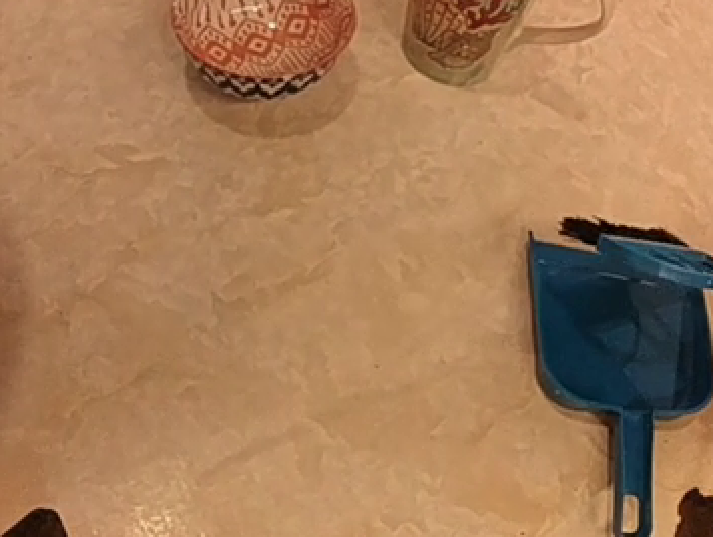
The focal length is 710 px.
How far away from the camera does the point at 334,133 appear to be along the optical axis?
453mm

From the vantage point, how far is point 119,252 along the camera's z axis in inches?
15.35

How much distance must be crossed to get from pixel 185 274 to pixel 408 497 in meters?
0.171

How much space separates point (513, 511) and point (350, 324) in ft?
0.443

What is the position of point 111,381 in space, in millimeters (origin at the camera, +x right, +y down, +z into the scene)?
(-128, 60, 355)

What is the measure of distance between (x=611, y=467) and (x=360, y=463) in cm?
14.2

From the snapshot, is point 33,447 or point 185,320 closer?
point 33,447

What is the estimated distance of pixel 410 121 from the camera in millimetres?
467

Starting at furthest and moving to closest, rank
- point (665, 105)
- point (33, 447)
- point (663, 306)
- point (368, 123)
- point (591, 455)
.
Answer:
point (665, 105) > point (368, 123) > point (663, 306) > point (591, 455) > point (33, 447)

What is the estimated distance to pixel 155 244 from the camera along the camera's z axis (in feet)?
1.299

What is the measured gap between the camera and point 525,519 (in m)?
0.353

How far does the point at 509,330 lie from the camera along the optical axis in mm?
404

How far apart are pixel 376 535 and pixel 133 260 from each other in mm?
199

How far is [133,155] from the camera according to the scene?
42.1 cm

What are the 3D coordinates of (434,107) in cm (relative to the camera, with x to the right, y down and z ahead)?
(5.4, -11.0, 47.5)

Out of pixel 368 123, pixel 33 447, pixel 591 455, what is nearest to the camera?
pixel 33 447

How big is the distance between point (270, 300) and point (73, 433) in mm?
129

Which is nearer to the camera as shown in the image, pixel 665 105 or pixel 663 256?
pixel 663 256

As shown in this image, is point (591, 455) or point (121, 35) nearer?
point (591, 455)

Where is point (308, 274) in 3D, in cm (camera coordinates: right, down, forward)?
(-2.7, 0.3, 40.3)

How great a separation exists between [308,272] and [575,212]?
0.600 ft

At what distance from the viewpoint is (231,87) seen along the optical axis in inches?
16.01

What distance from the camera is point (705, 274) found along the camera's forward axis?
1.095 ft
